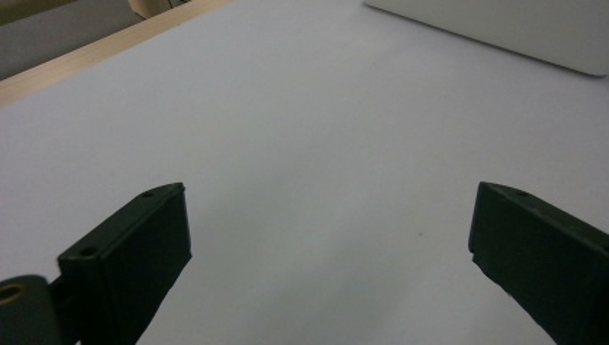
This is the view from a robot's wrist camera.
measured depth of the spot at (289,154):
0.239 m.
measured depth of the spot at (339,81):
0.294 m.
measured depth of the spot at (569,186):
0.211 m.
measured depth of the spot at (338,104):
0.274 m.
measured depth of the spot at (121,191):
0.219 m.
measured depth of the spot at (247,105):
0.276 m.
